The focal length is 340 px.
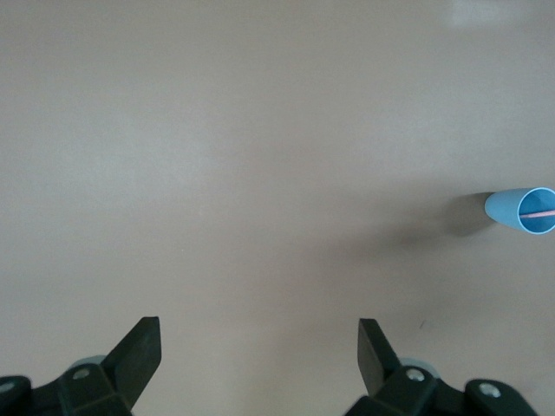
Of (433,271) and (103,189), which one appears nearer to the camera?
(103,189)

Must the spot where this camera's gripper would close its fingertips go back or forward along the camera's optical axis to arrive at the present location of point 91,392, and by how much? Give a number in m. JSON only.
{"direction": "back", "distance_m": 0.068}

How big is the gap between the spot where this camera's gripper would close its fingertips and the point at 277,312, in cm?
51.7

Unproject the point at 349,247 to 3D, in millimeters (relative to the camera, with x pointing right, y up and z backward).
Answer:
(134, -70, -655)

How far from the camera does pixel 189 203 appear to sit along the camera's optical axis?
24.87 inches

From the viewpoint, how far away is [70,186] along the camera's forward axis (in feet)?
2.03

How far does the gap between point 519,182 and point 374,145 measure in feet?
0.99

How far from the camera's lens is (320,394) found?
2.248 feet

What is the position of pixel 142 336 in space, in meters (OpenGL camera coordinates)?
(-0.055, -0.050, -0.132)

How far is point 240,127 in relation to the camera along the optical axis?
62.1 cm

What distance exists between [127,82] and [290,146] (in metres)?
0.32

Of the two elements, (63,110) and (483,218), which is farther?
(483,218)

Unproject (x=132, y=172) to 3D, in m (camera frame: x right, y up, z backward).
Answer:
(-0.274, 0.074, -0.620)

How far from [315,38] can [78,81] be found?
435 mm

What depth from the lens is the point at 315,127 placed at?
627 mm

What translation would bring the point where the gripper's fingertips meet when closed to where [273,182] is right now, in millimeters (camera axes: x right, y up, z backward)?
(-2, 117, -470)

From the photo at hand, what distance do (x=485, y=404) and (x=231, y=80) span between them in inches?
24.19

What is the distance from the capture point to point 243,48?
0.61 meters

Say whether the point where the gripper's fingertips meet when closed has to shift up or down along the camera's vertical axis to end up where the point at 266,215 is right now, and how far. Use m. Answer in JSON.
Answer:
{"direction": "up", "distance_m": 0.055}

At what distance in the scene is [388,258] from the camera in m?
0.66

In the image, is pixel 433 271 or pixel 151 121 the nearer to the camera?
pixel 151 121

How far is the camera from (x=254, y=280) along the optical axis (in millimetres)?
654

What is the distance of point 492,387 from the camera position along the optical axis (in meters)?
0.10

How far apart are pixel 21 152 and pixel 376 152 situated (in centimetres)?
65.7

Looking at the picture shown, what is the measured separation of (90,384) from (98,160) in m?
0.60
